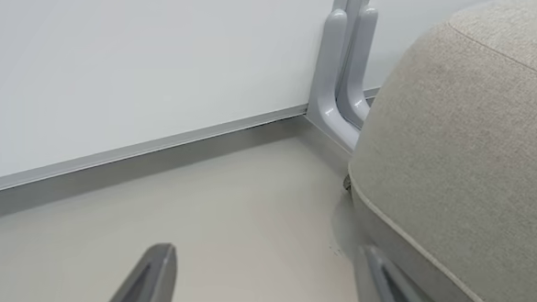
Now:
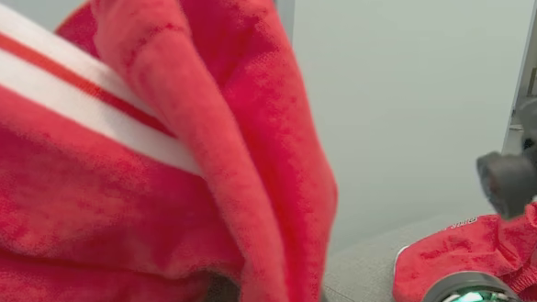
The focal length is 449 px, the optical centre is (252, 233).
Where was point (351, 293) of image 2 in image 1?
[512, 50]
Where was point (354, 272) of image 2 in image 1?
[519, 22]
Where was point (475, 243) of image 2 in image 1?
out of view
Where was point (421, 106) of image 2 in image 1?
out of view
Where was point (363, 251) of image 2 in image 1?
[524, 0]
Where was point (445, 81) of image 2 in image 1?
out of view
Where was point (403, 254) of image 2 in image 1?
out of view
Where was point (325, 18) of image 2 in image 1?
out of view
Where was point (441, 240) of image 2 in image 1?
out of view
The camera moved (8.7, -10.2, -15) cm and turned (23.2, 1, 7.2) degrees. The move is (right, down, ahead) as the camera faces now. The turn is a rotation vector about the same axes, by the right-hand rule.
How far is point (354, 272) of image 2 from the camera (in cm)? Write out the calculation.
In image 1: (519, 22)
Lens distortion: small
Without the rotation = (519, 22) rotated by (-23.2, -1, -7.2) degrees = (467, 191)
Parallax in x = 467 - 354 = 113 px
Pixels from centre = 467 - 252 = 215 px
Depth = (focal length * move right - pixels from centre * move ahead) / parallax = (449 * 8.7 - 215 * (-15)) / 113 = (3906.3 - (-3225)) / 113 = 7131.3 / 113 = 63.1 cm
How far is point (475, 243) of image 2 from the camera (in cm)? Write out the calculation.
In image 1: out of view, so can't triangulate
Estimated depth: about 51.8 cm
